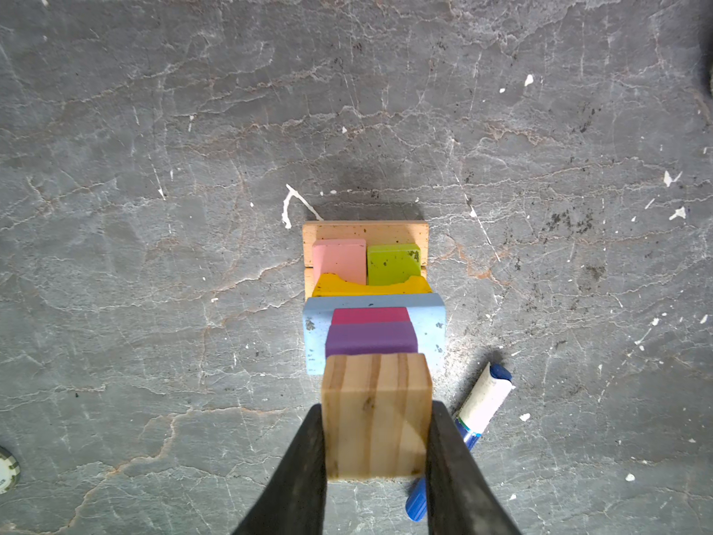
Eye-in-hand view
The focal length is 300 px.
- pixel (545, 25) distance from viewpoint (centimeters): 15.7
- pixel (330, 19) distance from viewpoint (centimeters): 16.1
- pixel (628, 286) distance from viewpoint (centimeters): 19.5
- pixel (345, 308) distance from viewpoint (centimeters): 12.3
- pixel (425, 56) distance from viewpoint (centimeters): 16.3
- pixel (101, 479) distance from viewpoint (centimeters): 24.7
